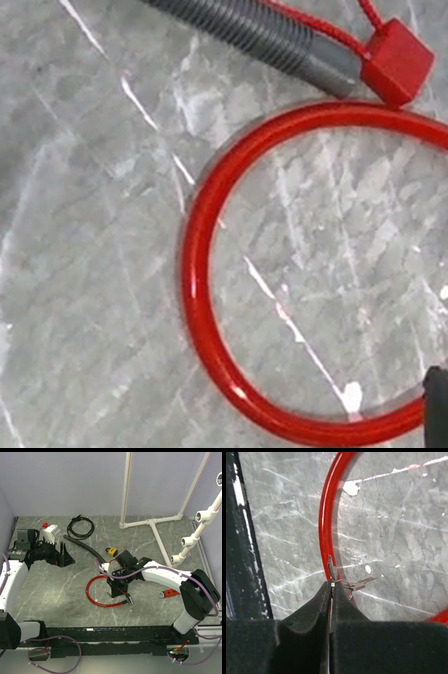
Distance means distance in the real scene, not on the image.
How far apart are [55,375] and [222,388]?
7.5 centimetres

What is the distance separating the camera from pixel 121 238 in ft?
1.154

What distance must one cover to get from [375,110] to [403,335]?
0.380ft

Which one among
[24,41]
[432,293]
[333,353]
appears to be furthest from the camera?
[432,293]

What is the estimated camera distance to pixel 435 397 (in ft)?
0.448

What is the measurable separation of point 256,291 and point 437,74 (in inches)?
6.46

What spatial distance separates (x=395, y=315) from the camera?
1.332 feet

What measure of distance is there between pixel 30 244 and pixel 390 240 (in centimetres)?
18.5

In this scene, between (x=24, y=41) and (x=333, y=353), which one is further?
(x=333, y=353)

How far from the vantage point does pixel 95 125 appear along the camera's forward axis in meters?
0.354

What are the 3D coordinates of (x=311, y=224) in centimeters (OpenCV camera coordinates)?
(4.3, 0.1, 39.3)

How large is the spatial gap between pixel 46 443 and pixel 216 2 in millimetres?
207

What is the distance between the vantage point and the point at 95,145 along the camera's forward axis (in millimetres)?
353

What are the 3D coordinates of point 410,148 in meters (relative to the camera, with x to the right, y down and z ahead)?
(0.099, -0.039, 0.424)

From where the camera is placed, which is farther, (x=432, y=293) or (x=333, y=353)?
(x=432, y=293)

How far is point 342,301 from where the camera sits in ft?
1.293

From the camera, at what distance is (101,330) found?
1.123ft

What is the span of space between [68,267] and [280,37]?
0.144 metres

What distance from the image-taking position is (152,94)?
0.368 m

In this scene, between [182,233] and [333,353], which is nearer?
[182,233]

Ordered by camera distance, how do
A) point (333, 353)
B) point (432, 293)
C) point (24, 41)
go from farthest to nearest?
1. point (432, 293)
2. point (333, 353)
3. point (24, 41)

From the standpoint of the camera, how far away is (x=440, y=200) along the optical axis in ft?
1.403

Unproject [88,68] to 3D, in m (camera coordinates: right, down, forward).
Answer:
(-0.060, -0.068, 0.357)
